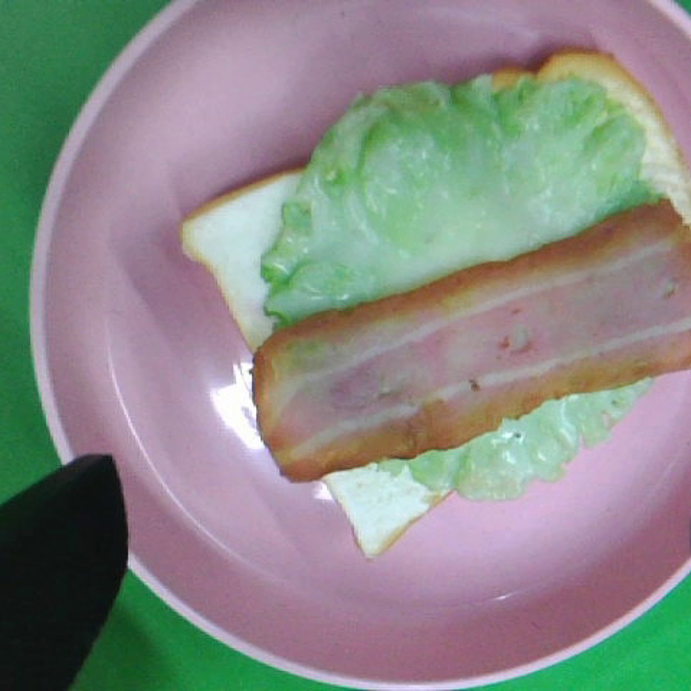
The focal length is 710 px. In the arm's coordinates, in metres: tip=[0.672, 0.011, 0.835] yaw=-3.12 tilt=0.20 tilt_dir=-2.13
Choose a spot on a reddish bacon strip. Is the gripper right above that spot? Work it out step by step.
Reddish bacon strip: pixel (418, 370)
Going straight down, the gripper lands at: (375, 380)
Offset right in the image ≈ 0.011 m
Offset up in the image ≈ 0.003 m
Image right, in the arm's axes = (cos(yaw), sin(yaw)) = (cos(-3.12), sin(-3.12)) = (-1.000, -0.022)
Image up, in the arm's axes = (-sin(yaw), cos(yaw)) = (0.022, -1.000)
Move = offset right · image right + offset up · image up = 0.011 · (-1.000, -0.022) + 0.003 · (0.022, -1.000) = (-0.011, -0.003) m
New position = tip + move = (0.672, 0.011) + (-0.011, -0.003) = (0.661, 0.008) m
Distance to move = √((-0.011)² + (-0.003)²) = 0.011 m
Lined up (within 0.02 m)? 0.011 < 0.02, so yes
